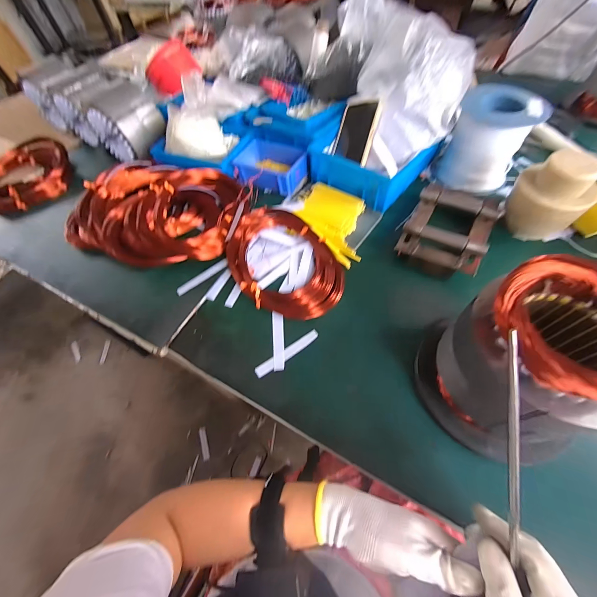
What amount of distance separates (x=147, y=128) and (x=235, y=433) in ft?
3.348

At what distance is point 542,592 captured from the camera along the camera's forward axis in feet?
0.699

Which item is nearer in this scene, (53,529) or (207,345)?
(207,345)

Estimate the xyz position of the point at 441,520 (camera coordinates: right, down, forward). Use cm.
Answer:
(16.3, 25.4, 32.4)

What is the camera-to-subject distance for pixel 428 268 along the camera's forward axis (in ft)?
1.591

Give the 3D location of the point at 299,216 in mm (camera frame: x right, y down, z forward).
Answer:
(2, -163, 565)

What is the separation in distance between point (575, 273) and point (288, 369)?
1.135ft

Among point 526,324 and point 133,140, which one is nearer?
point 526,324

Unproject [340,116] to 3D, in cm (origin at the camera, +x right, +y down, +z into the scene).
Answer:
(9.2, -39.4, 61.4)

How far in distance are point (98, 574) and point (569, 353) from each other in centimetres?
48.2

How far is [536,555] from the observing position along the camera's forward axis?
22.4 centimetres

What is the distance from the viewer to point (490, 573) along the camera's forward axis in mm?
230

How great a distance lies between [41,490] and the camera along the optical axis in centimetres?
104.3

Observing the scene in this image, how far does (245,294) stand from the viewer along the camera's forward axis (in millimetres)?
493

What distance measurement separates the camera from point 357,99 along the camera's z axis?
0.591 metres

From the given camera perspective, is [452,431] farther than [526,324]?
Yes

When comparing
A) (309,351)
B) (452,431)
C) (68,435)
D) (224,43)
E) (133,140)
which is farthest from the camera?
(68,435)

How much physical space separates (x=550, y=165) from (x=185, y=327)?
63.4 centimetres

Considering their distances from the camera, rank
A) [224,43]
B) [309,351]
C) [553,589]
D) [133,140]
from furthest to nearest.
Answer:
[224,43] → [133,140] → [309,351] → [553,589]

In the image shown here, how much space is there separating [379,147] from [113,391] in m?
1.501

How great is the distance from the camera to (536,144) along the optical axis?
66.5 centimetres

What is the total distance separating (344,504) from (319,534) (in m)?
0.040

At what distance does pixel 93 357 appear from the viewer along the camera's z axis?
53.49 inches
